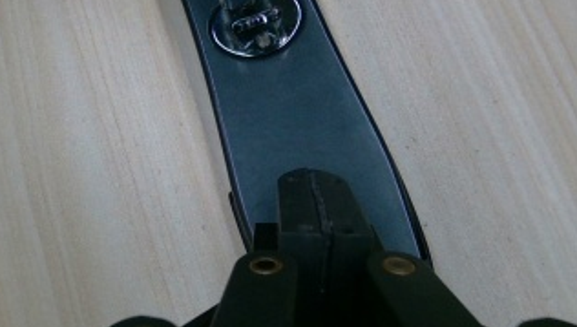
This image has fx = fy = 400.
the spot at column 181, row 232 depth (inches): 5.0
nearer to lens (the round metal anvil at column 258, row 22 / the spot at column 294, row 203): spot at column 294, row 203
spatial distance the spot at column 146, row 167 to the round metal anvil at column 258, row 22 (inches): 2.3
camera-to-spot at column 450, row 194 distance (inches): 5.1
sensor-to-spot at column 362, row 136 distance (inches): 4.6
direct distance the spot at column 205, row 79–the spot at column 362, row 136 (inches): 2.0
